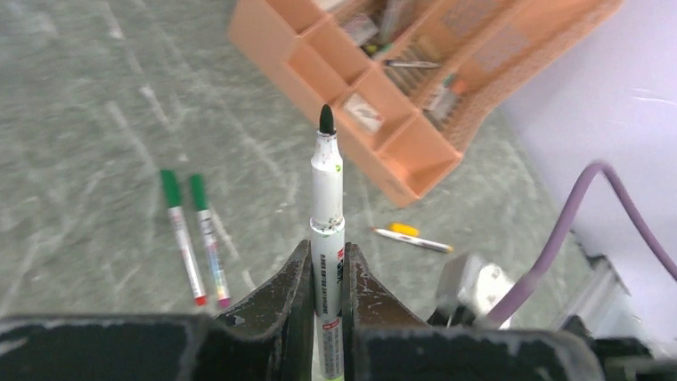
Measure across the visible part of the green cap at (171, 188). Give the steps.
True size ≈ 3.8 cm
Opposite edges: (166, 170), (176, 206)
Size in pixels = √((176 − 166)² + (206 − 170)²) = 37 px
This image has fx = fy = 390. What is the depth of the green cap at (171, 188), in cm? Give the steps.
Depth = focal length × true size ÷ size in pixels = 390 × 3.8 ÷ 37 = 40.1 cm
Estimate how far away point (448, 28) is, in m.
0.653
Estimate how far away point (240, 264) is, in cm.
40.4
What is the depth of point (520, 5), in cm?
53.6
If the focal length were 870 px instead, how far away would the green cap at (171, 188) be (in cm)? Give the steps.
Depth = focal length × true size ÷ size in pixels = 870 × 3.8 ÷ 37 = 89.4 cm
